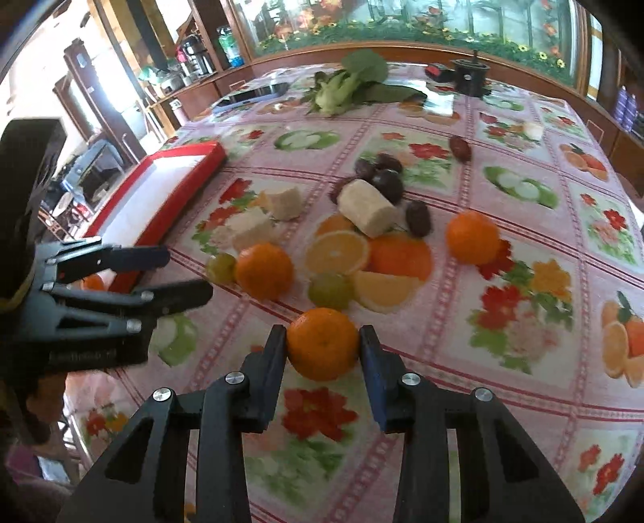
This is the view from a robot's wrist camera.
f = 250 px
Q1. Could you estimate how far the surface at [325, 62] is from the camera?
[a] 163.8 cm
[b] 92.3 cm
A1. [b]

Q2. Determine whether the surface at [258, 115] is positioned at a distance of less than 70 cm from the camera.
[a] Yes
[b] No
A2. [a]

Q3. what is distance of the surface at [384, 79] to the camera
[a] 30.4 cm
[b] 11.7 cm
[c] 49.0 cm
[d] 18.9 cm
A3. [a]

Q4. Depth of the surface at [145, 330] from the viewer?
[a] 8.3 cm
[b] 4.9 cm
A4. [a]

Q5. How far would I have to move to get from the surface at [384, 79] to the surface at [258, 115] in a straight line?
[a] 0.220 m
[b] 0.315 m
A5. [a]

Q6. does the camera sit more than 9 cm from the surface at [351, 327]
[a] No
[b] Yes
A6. [b]

